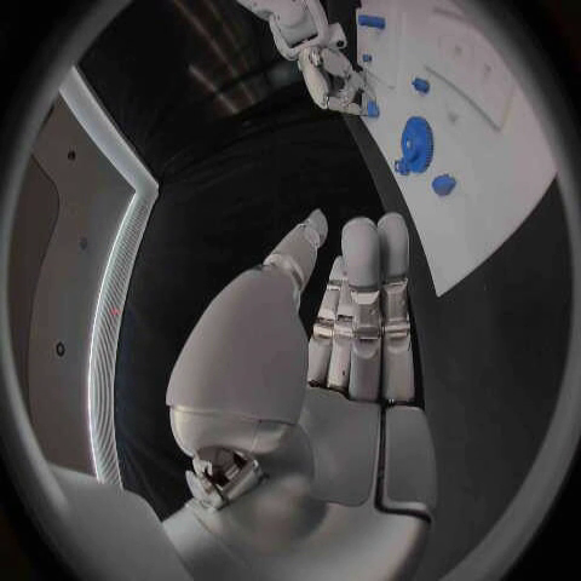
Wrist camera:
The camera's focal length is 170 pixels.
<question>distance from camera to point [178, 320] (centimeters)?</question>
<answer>80.0 cm</answer>
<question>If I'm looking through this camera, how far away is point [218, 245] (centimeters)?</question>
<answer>89.1 cm</answer>
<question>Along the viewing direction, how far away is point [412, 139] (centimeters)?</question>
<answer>13.9 cm</answer>
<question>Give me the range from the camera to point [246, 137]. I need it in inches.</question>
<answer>46.7 in</answer>
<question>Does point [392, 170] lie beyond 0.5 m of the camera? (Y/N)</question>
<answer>N</answer>
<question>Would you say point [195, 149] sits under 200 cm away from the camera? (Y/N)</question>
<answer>Y</answer>
